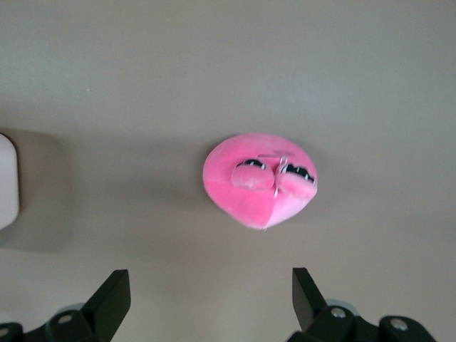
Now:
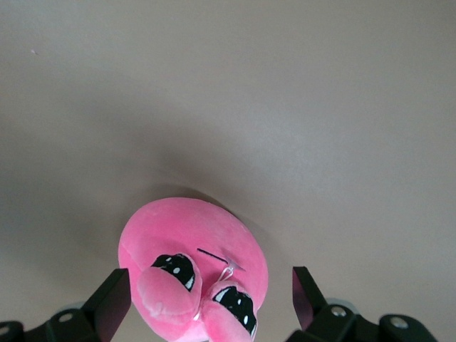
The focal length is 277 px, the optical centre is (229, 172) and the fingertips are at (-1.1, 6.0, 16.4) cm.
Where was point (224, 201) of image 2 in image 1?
[261, 132]
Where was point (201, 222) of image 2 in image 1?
[252, 142]
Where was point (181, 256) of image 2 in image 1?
[250, 158]
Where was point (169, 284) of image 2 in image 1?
[251, 168]
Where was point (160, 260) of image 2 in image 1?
[239, 163]
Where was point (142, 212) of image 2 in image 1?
[211, 155]
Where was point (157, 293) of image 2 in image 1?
[247, 174]
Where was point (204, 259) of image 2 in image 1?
[265, 159]
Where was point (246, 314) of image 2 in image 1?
[305, 174]
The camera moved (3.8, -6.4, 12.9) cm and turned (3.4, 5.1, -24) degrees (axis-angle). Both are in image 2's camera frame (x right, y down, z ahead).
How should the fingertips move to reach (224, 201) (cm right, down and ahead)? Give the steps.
Same point in image 1: (261, 132)
Lens distortion: small
Corrected for the turn = (261, 132) rotated by (-3.4, -5.1, 24) degrees = (247, 160)
Disparity in y = 160 - 201 = -41 px
Pixels from centre = 160 - 172 = -12 px
Depth = (focal length * move down - pixels from centre * move ahead) / disparity = (277 * (-6.4) - (-12) * 12.9) / (-41) = (-1772.8 - (-154.8)) / (-41) = -1618 / (-41) = 39.5 cm
Right of the camera = (x - centre x) * depth / focal length = (224 - 229) * 39.5 / 277 = -0.7 cm
Down from the camera = (y - centre y) * depth / focal length = (201 - 172) * 39.5 / 277 = 4.1 cm
From the fingertips = (right, down, depth) - fingertips = (-0.7, 4.1, 39.5) - (-1.1, 6.0, 16.4) = (0.4, -1.9, 23.1) cm
Between the fingers? no
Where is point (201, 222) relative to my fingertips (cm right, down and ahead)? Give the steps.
Same point in image 1: (252, 142)
Lens distortion: small
Corrected for the turn = (252, 142) rotated by (-3.4, -5.1, 24) degrees = (235, 165)
Disparity in y = 165 - 222 = -57 px
Pixels from centre = 165 - 172 = -7 px
Depth = (focal length * move down - pixels from centre * move ahead) / disparity = (277 * (-6.4) - (-7) * 12.9) / (-57) = (-1772.8 - (-90.3)) / (-57) = -1682.5 / (-57) = 29.5 cm
Right of the camera = (x - centre x) * depth / focal length = (201 - 229) * 29.5 / 277 = -3.0 cm
Down from the camera = (y - centre y) * depth / focal length = (222 - 172) * 29.5 / 277 = 5.3 cm
From the fingertips = (right, down, depth) - fingertips = (-3.0, 5.3, 29.5) - (-1.1, 6.0, 16.4) = (-1.9, -0.7, 13.1) cm
Between the fingers? no
